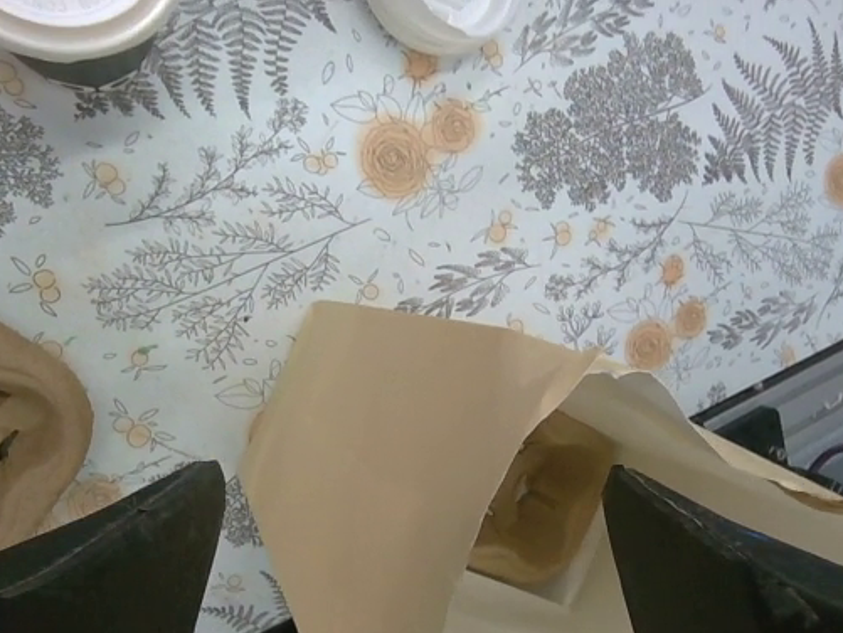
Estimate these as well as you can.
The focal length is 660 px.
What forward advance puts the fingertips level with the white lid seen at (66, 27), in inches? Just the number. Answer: 5.9
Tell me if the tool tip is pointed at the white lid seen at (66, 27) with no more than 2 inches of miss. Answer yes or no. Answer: No.
